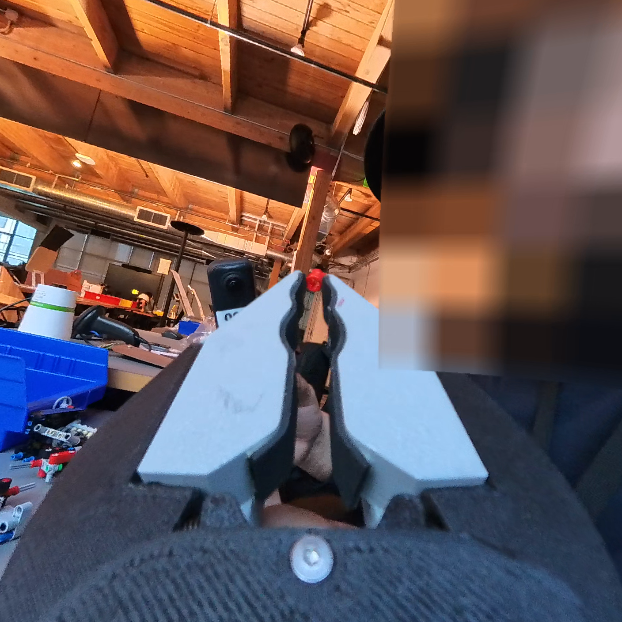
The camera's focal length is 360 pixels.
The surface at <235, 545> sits 5 cm from the camera.
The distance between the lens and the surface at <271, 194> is 436 cm.
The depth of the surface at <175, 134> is 416 cm.
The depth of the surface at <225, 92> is 365 cm.
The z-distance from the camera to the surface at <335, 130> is 380 cm.
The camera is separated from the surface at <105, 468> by 7 cm.
